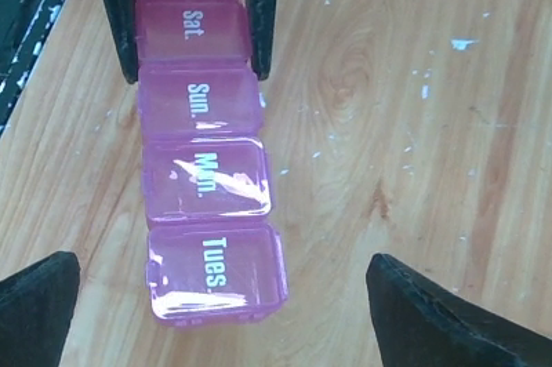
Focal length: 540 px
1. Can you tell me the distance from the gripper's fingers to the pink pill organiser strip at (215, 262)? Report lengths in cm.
0.6 cm
